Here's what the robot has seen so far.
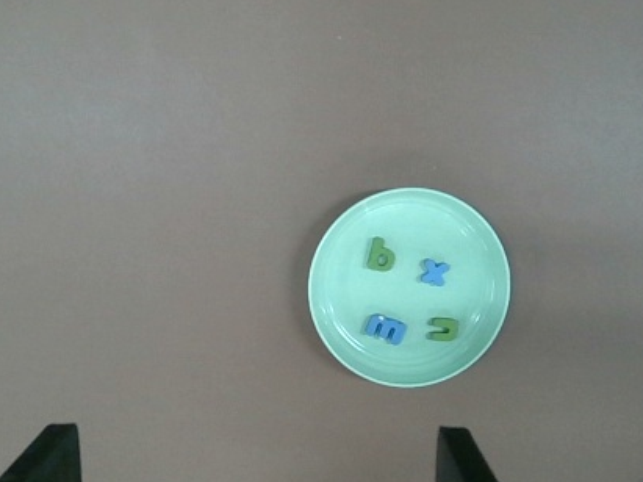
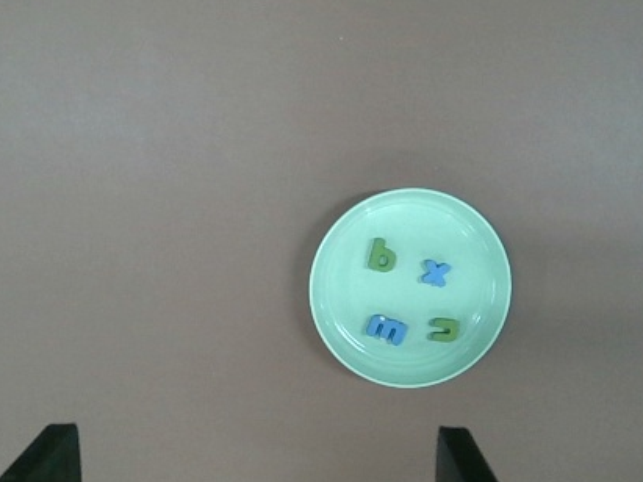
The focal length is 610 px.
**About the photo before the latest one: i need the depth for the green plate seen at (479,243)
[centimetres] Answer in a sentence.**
Relative to the camera, the green plate seen at (479,243) sits at a depth of 61.4 cm.

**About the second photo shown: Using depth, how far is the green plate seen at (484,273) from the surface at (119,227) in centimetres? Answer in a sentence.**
The actual distance between the green plate seen at (484,273) and the surface at (119,227) is close to 37.3 cm.

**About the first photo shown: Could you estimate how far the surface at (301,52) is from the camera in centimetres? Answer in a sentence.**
The surface at (301,52) lies at roughly 59.7 cm from the camera.

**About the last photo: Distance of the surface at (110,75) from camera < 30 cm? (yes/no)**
No.

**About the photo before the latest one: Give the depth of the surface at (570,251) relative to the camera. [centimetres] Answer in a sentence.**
Along the camera's viewing axis, the surface at (570,251) is 63.4 cm out.

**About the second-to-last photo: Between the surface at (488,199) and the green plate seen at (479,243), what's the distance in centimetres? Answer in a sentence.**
The estimated distance from the green plate seen at (479,243) to the surface at (488,199) is 4.7 cm.

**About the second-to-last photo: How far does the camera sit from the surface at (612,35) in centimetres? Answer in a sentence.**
The distance from the camera to the surface at (612,35) is 61.0 cm.

